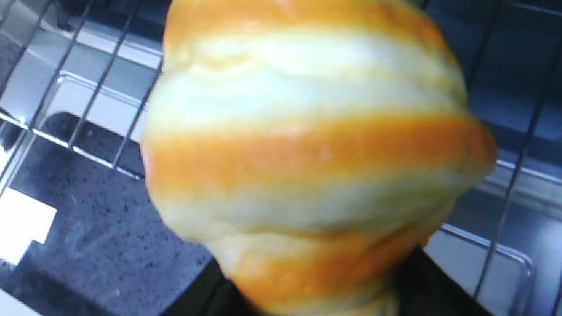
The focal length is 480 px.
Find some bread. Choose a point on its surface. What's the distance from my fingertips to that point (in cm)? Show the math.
Where the fingertips would meet: at (321, 285), depth ≈ 11.7 cm
Bread: at (315, 140), depth ≈ 7.4 cm
Ahead = object depth - fingertip depth = 7.4 - 11.7 = -4.3 cm
Right of the fingertips ≈ -0.2 cm
Down from the fingertips ≈ -3.4 cm
Straight-line distance = √(ahead² + right² + down²) = √((-4.3)² + (-0.2)² + (-3.4)²) = 5.5 cm
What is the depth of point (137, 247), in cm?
25.6
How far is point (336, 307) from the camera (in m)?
0.09
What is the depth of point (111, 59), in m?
0.24
